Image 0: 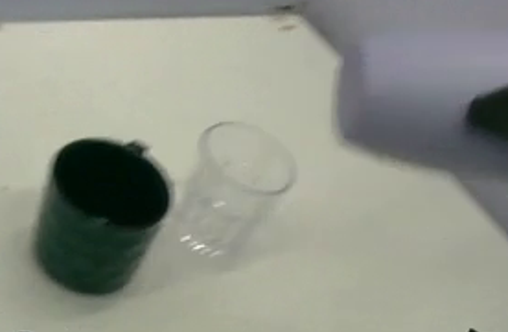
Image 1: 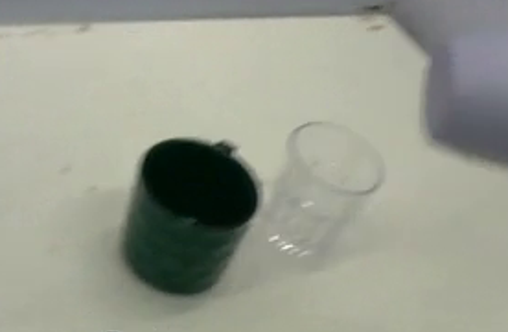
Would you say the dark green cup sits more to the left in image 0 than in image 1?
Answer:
Yes.
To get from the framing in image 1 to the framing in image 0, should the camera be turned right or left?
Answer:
Right.
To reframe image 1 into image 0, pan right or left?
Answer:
Right.
